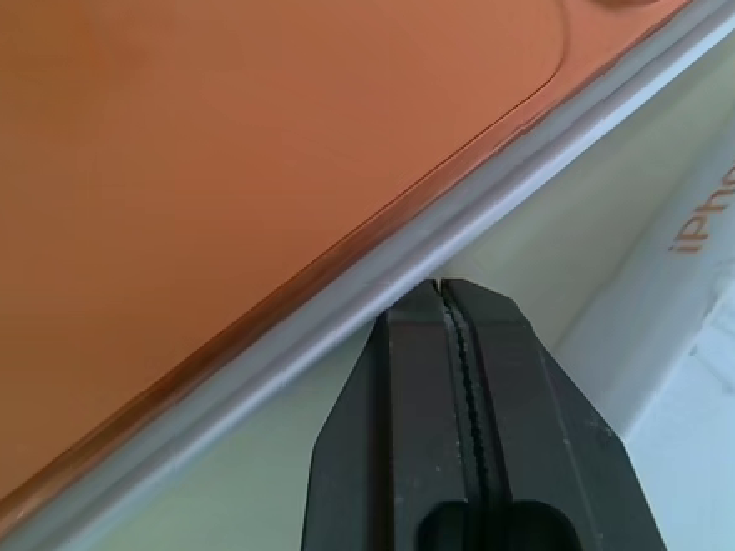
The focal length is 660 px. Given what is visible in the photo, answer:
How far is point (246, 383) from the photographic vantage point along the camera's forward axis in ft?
0.263

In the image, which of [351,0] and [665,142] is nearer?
[351,0]

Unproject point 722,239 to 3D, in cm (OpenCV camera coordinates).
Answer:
(5.6, -0.6, 10.2)

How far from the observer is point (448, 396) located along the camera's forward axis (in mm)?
67

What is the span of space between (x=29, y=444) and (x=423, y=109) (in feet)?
0.205

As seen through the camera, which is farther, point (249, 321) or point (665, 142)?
point (665, 142)

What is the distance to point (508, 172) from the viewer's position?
9.0cm

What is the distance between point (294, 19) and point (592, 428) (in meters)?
0.058

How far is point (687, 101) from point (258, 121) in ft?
0.250

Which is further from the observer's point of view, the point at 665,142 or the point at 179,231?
the point at 665,142

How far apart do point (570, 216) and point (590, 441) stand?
5.2 centimetres

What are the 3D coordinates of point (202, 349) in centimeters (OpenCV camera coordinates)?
(-2.0, 0.9, 8.0)

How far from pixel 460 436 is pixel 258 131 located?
0.044 meters

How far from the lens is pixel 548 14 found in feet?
0.294

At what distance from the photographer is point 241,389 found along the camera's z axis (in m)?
0.080

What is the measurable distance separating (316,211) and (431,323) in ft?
0.069

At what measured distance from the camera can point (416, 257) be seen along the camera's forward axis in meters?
0.086

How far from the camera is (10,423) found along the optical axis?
76mm

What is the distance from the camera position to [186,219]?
0.081 metres

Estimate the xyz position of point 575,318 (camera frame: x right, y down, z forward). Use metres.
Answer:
(0.035, 0.007, 0.109)

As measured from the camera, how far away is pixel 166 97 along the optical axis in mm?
79
